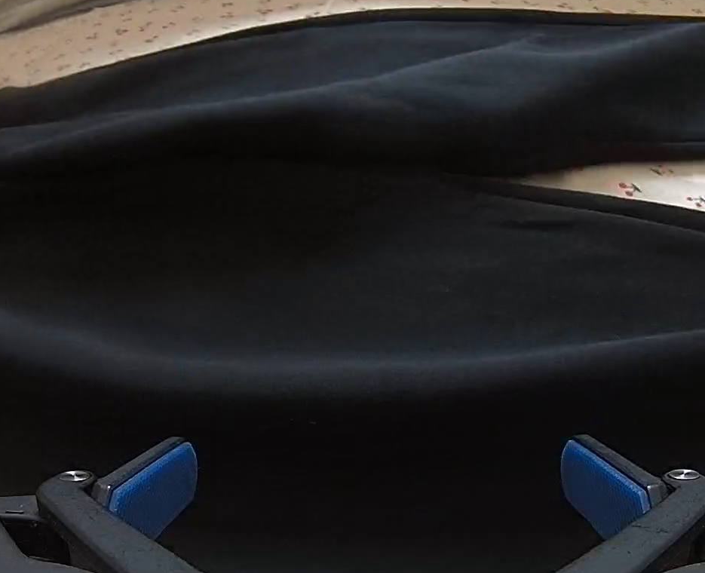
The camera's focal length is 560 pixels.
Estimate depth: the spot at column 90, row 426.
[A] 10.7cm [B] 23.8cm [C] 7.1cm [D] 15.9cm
D
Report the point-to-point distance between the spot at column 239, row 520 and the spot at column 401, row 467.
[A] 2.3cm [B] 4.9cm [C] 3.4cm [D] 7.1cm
B
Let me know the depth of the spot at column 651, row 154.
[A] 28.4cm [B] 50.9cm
A
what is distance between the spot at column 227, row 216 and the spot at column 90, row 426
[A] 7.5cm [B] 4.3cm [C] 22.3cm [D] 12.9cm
D
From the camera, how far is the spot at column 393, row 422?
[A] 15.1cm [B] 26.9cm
A
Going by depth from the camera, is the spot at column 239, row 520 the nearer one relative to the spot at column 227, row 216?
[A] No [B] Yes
B
